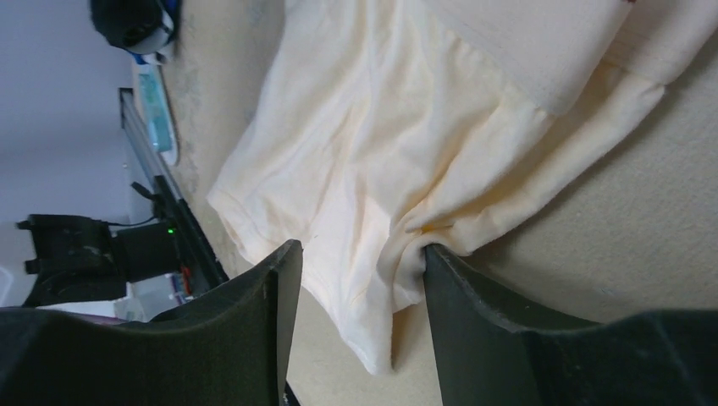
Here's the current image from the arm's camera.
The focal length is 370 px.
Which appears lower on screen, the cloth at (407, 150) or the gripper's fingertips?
the gripper's fingertips
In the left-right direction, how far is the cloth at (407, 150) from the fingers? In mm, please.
right by 18 millimeters
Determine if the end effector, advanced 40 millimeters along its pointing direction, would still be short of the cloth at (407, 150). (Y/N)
N
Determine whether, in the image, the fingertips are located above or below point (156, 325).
above
